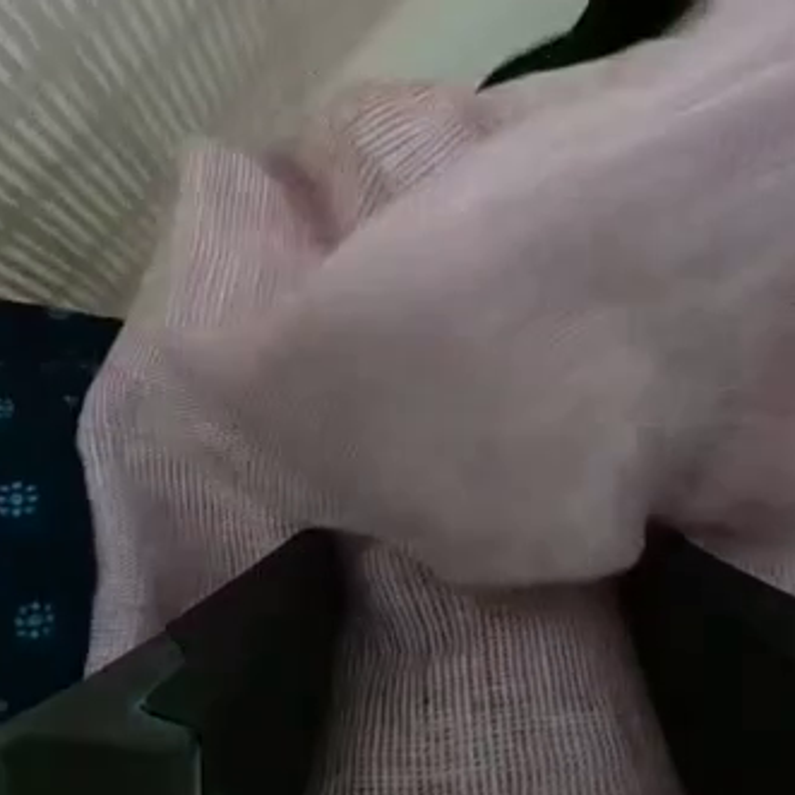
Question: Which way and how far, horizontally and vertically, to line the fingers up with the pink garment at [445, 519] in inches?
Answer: Left: 0.2 inches / up: 0.5 inches.

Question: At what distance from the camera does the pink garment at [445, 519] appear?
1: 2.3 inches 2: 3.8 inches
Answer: 2

